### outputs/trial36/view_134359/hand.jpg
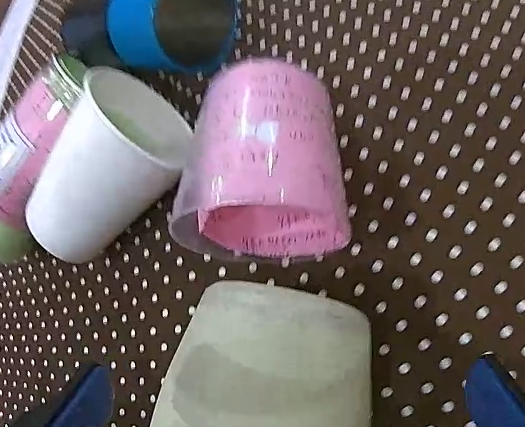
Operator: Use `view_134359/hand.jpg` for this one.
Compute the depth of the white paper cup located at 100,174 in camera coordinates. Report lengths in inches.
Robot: 7.6 in.
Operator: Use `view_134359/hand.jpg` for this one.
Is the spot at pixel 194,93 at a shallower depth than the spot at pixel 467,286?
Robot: No
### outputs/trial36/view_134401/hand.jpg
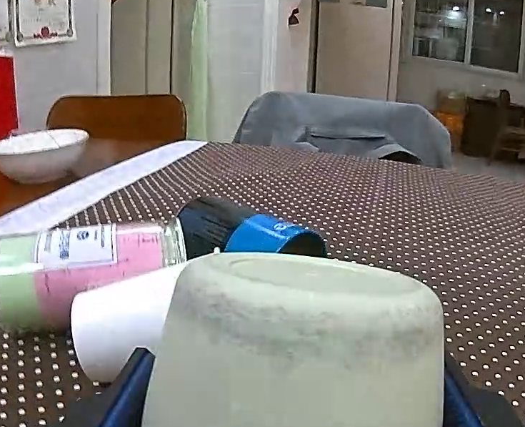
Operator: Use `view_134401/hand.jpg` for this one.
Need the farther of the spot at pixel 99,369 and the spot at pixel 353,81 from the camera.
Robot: The spot at pixel 353,81, by depth.
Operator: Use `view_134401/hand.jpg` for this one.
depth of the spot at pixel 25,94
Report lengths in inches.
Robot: Its depth is about 46.5 in.
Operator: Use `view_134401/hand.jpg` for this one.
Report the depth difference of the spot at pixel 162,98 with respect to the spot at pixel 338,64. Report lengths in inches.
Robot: Roughly -104.1 in.
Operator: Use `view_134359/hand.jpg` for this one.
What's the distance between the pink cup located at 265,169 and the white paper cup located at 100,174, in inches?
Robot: Just about 3.5 in.
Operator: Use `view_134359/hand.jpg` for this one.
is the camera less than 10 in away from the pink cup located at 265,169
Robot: Yes
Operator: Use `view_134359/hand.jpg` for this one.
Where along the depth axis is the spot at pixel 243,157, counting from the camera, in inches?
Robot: Around 5.9 in.
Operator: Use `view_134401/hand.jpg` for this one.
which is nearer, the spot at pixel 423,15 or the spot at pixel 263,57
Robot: The spot at pixel 263,57 is closer.
